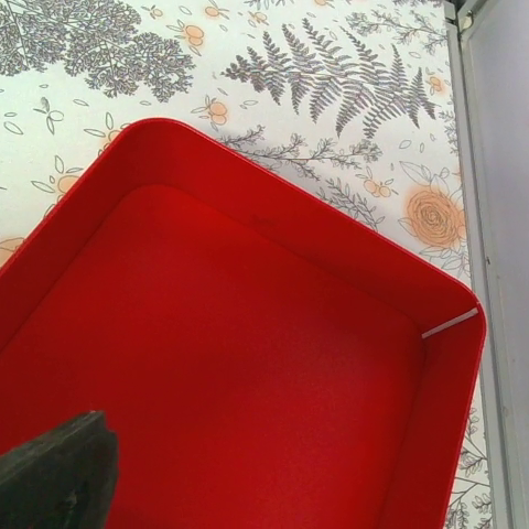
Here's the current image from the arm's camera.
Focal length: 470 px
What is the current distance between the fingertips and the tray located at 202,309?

Roughly 15.4 cm.

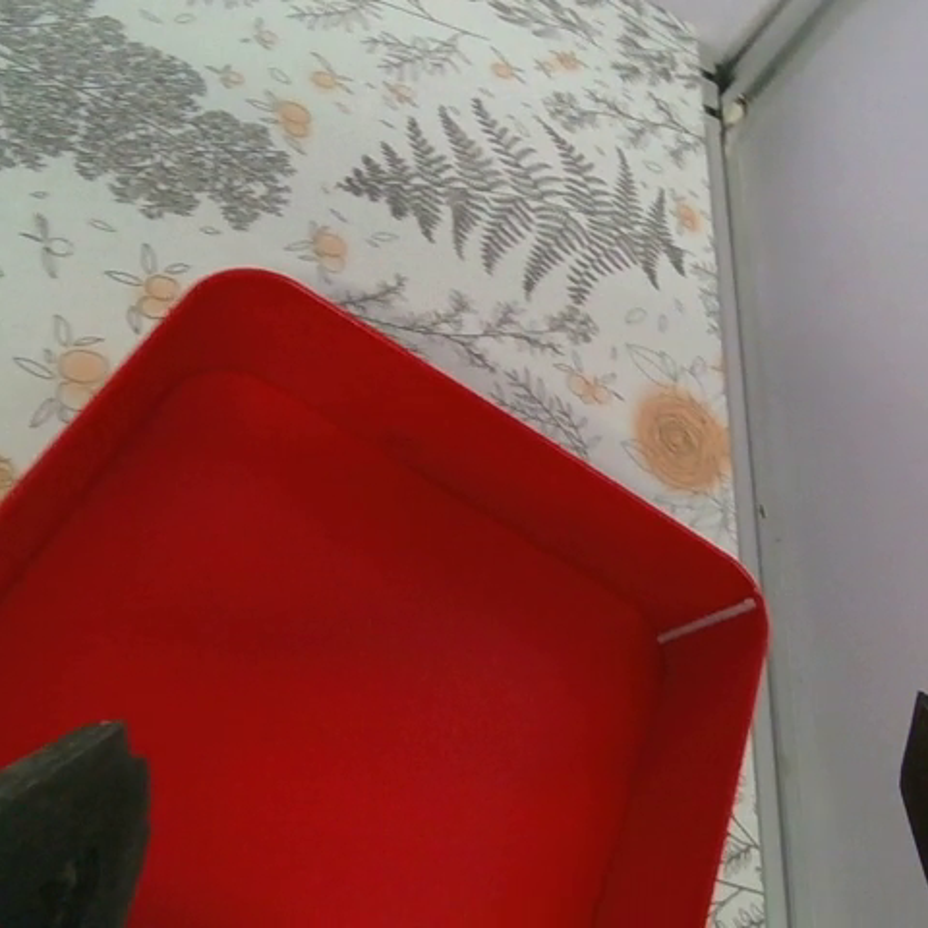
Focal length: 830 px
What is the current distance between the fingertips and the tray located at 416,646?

Roughly 16.1 cm.

